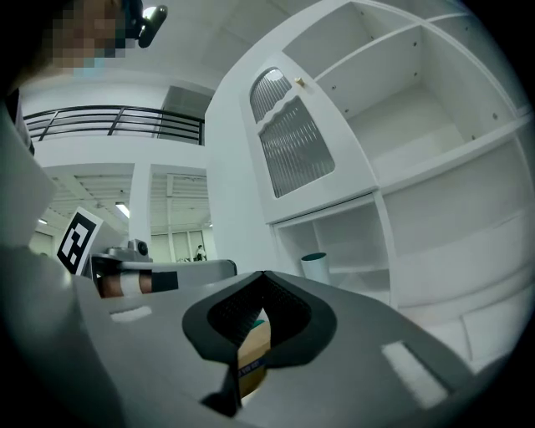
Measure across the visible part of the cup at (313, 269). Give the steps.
Actual size ≈ 7.7 cm
Edges: (302, 272), (329, 267)
Apparent size = √((329 - 302)² + (272 - 267)²) = 27 px
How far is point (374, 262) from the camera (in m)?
0.35
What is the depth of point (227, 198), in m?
1.16
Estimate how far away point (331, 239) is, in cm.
47.1
